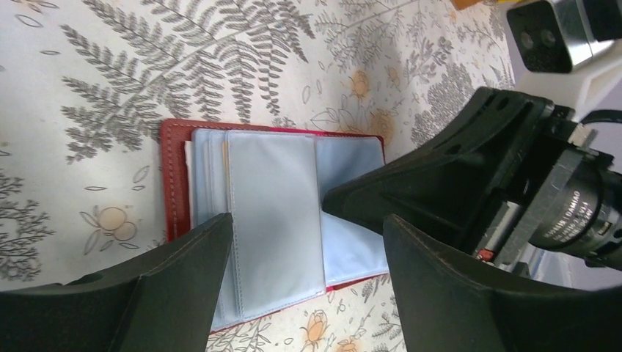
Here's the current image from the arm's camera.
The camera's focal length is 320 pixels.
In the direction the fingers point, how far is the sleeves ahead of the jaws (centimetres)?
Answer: 1.4
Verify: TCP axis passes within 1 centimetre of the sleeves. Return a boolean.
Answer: false
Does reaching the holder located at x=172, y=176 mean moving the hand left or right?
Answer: left
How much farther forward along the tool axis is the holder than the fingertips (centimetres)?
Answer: 1.4
